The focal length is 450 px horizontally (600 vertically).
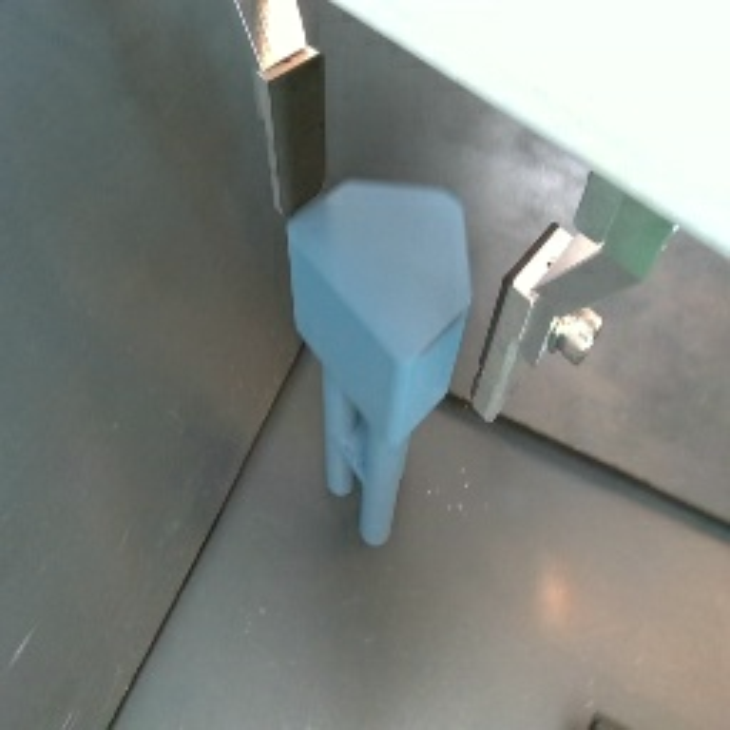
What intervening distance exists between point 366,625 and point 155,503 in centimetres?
12.4

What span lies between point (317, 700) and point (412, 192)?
19.1 centimetres

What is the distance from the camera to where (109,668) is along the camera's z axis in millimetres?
214

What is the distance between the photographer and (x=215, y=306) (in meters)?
0.273

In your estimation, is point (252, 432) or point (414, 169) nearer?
point (252, 432)

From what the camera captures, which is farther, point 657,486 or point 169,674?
point 657,486

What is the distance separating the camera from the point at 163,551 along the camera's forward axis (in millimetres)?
237

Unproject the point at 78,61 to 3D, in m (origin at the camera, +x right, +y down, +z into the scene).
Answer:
(-0.145, -0.120, 0.230)

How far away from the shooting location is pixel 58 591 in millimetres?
202

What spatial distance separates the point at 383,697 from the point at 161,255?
21.6 centimetres

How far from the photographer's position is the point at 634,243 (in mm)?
85

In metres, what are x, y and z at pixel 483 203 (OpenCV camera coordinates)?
(0.083, -0.081, 0.293)

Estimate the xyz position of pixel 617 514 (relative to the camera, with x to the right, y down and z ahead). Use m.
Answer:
(0.164, 0.069, 0.278)

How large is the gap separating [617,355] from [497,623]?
0.471 feet

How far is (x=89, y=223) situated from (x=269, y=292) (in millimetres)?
110

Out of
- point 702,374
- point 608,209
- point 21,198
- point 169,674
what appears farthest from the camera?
point 702,374

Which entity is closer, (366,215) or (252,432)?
(366,215)

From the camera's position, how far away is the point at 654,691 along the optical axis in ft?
0.765

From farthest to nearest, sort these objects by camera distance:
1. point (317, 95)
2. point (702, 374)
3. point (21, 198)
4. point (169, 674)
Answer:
point (702, 374), point (169, 674), point (21, 198), point (317, 95)

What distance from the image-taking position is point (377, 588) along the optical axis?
0.253 meters

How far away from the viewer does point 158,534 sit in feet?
0.775

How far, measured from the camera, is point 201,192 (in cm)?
27.3

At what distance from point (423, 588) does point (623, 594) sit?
0.381ft
